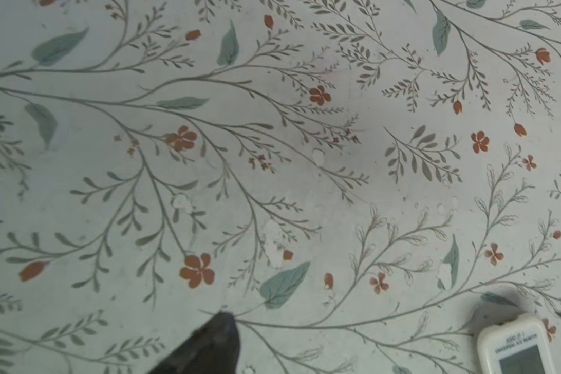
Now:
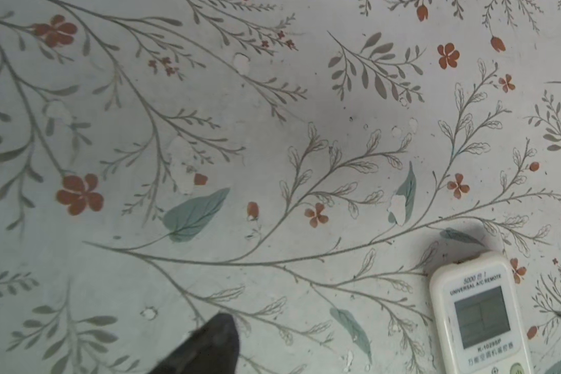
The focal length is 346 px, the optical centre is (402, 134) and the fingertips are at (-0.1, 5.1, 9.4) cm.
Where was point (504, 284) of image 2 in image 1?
[540, 342]
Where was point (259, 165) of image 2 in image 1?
[333, 241]
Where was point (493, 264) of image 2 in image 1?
[529, 325]
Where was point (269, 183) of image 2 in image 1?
[341, 256]
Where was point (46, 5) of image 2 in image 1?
[175, 118]
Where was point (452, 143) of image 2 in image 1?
[487, 216]
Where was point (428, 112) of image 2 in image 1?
[466, 191]
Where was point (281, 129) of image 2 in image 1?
[350, 210]
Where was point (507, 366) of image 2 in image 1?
out of view
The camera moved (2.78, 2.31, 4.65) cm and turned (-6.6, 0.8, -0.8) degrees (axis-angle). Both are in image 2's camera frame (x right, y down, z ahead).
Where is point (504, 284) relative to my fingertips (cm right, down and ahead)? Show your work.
Same point in image 1: (540, 342)
Lens distortion: small, but non-square pixels can throw off triangulation
Estimated depth ≈ 19.2 cm
Right of the camera ≈ 5.7 cm
Down from the camera ≈ 7.8 cm
Offset = (right, down, depth) − fingertips = (5.7, 7.8, 19.2) − (-0.1, 5.1, 9.4) = (5.8, 2.7, 9.8) cm
If I closed now, would that point be between the fingertips? no
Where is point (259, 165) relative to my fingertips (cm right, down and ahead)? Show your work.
Same point in image 1: (333, 241)
Lens distortion: small
With the camera's turn undone = (333, 241) rotated by (6.6, -0.8, 0.8) degrees = (329, 198)
Parallax in x = 329 − 259 = 70 px
Pixels from centre = 329 − 402 = -73 px
Depth = (focal length × move right − pixels from centre × move ahead) / parallax = (346 × 2.78 − (-73) × 4.65) / 70 = (961.88 − (-339.45)) / 70 = 1301.33 / 70 = 18.6 cm
Right of the camera = (x − centre x) × depth / focal length = (259 − 402) × 18.6 / 346 = -7.7 cm
Down from the camera = (y − centre y) × depth / focal length = (165 − 134) × 18.6 / 346 = 1.7 cm
Offset = (right, down, depth) − fingertips = (-7.7, 1.7, 18.6) − (-0.1, 5.1, 9.4) = (-7.6, -3.4, 9.2) cm
If I closed now, would that point be between the fingertips? no
